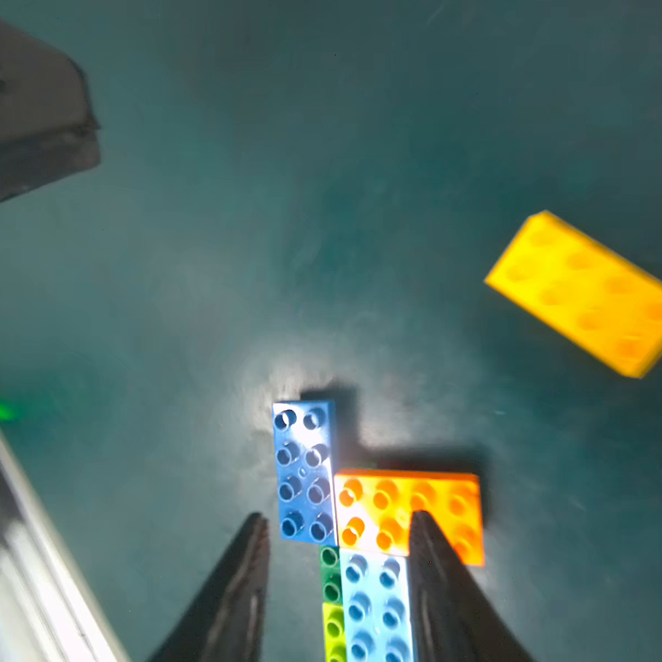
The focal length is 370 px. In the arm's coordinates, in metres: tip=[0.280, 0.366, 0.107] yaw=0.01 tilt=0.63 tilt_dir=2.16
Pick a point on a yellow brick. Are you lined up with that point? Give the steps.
Yellow brick: at (620, 313)
Going straight down, the gripper lands at: (397, 446)
Error right in the picture ≈ 0.091 m
Error up in the picture ≈ 0.060 m
Picture right, in the arm's axes = (cos(yaw), sin(yaw)) = (cos(0.01), sin(0.01)) = (1.000, 0.010)
Picture up, in the arm's axes = (-sin(yaw), cos(yaw)) = (-0.010, 1.000)
Move = error right × picture right + error up × picture up = 0.091 × (1.000, 0.010) + 0.060 × (-0.010, 1.000) = (0.090, 0.061) m
New position = tip + move = (0.280, 0.366) + (0.090, 0.061) = (0.370, 0.427) m
Length of the move = √(0.090² + 0.061²) = 0.109 m
Lined up (within 0.02 m)? 0.109 ≥ 0.02, so no
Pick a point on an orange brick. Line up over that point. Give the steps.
Orange brick: at (378, 500)
Going straight down, the gripper lands at: (397, 446)
Error right in the picture ≈ -0.005 m
Error up in the picture ≈ -0.019 m
Picture right, in the arm's axes = (cos(yaw), sin(yaw)) = (cos(0.01), sin(0.01)) = (1.000, 0.010)
Picture up, in the arm's axes = (-sin(yaw), cos(yaw)) = (-0.010, 1.000)
Move = error right × picture right + error up × picture up = -0.005 × (1.000, 0.010) + (-0.019) × (-0.010, 1.000) = (-0.005, -0.019) m
New position = tip + move = (0.280, 0.366) + (-0.005, -0.019) = (0.275, 0.347) m
Length of the move = √((-0.005)² + (-0.019)²) = 0.01965 m
Already lined up (within 0.02 m)? 0.01965 < 0.02, so yes
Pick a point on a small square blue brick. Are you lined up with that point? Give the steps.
Small square blue brick: at (304, 421)
Going straight down, the gripper lands at: (397, 446)
Error right in the picture ≈ -0.044 m
Error up in the picture ≈ 0.011 m
Picture right, in the arm's axes = (cos(yaw), sin(yaw)) = (cos(0.01), sin(0.01)) = (1.000, 0.010)
Picture up, in the arm's axes = (-sin(yaw), cos(yaw)) = (-0.010, 1.000)
Move = error right × picture right + error up × picture up = -0.044 × (1.000, 0.010) + 0.011 × (-0.010, 1.000) = (-0.044, 0.011) m
New position = tip + move = (0.280, 0.366) + (-0.044, 0.011) = (0.236, 0.377) m
Length of the move = √((-0.044)² + 0.011²) = 0.045 m
Lined up (within 0.02 m)? 0.045 ≥ 0.02, so no
